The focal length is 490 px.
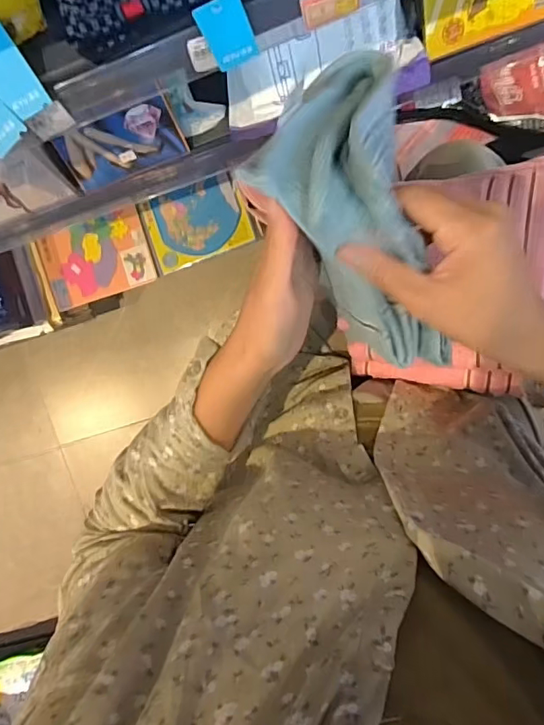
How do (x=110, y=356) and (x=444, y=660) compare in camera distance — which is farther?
(x=110, y=356)

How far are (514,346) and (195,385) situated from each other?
0.207 meters

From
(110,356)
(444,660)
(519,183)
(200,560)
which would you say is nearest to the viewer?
(444,660)

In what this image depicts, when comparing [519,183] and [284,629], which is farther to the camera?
[519,183]

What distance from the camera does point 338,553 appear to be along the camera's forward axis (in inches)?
12.09

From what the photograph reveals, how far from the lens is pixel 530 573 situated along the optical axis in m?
0.285

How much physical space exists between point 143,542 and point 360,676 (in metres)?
0.201

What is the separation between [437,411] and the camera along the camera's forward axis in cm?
48.4

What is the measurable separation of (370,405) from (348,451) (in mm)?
65

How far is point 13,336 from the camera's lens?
1081 millimetres

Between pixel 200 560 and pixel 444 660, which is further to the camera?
pixel 200 560

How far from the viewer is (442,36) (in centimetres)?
62.4

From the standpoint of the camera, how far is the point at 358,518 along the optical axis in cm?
33.4

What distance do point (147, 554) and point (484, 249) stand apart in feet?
1.024

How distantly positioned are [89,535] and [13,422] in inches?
47.83

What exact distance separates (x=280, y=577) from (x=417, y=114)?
2.823ft

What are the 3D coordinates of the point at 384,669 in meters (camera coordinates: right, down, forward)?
(0.054, 0.147, 0.234)

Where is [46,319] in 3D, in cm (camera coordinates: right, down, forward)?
(-50.2, -9.5, 108.6)

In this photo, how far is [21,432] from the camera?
146.7 cm

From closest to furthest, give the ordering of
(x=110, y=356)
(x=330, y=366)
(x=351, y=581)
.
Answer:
(x=351, y=581) < (x=330, y=366) < (x=110, y=356)

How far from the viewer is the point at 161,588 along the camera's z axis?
12.53 inches

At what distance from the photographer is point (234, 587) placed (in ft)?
0.977

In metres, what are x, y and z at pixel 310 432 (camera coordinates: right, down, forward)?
(0.037, 0.068, 0.479)
